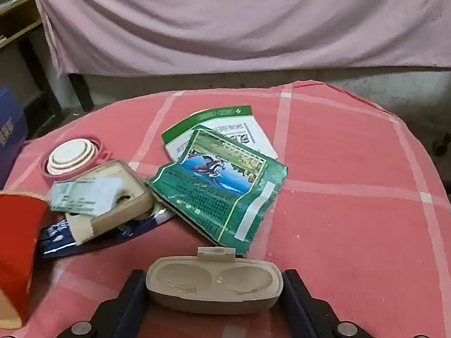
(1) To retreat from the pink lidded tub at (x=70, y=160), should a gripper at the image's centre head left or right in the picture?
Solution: Right
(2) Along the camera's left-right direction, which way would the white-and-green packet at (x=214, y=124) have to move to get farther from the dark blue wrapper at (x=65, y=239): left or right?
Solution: Right
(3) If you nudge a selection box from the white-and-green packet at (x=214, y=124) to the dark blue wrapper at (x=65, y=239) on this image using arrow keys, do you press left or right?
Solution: Left
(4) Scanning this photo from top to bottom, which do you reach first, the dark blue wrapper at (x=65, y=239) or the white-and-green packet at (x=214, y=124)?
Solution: The white-and-green packet
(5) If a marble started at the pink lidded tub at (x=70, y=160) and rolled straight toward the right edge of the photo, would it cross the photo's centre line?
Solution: Yes
